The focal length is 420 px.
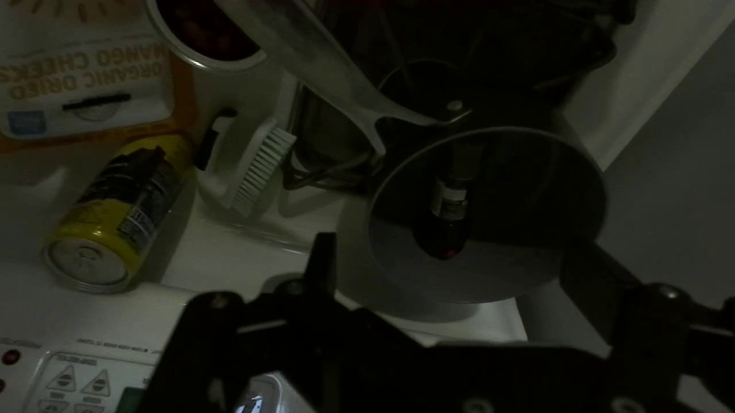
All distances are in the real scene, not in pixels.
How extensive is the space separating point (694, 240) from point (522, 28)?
220 millimetres

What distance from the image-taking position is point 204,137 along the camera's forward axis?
0.368m

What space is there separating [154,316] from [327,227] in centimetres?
19.5

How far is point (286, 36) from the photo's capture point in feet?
0.632

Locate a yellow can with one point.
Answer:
[123,213]

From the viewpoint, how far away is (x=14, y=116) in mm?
266

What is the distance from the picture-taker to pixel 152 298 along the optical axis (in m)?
0.305

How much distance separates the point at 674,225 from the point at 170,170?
423mm

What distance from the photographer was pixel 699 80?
34.8cm

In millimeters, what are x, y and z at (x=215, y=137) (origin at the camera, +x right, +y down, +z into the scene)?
(-132, -61, 361)

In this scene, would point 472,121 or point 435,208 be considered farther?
point 435,208

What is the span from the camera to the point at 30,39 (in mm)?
248

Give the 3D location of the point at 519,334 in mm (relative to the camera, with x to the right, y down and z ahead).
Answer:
(172, 145, 481)

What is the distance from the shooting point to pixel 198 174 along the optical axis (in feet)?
1.273

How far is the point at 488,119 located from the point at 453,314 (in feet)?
0.916

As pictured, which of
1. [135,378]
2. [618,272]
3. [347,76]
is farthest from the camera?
[135,378]

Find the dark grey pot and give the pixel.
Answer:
(517, 277)

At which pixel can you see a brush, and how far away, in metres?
(261, 167), 0.355 metres

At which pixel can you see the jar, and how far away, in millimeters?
(448, 226), 366 millimeters

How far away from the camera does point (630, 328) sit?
0.305ft

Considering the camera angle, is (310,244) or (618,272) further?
(310,244)
